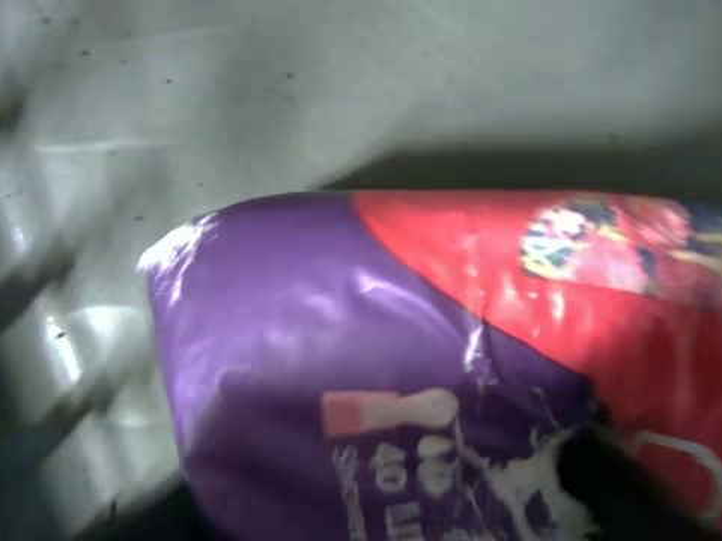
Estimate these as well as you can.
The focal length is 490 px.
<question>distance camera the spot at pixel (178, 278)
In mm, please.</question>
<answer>73 mm.</answer>
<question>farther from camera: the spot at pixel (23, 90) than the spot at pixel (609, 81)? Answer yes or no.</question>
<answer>Yes.</answer>
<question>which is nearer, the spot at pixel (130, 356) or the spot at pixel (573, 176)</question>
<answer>The spot at pixel (573, 176).</answer>
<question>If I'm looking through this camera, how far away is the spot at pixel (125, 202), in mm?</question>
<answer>112 mm.</answer>
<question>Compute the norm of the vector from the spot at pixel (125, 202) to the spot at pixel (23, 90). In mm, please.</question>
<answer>29 mm.</answer>
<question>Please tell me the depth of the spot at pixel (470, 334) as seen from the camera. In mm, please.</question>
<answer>65 mm.</answer>
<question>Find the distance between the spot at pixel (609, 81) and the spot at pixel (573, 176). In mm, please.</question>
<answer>18 mm.</answer>
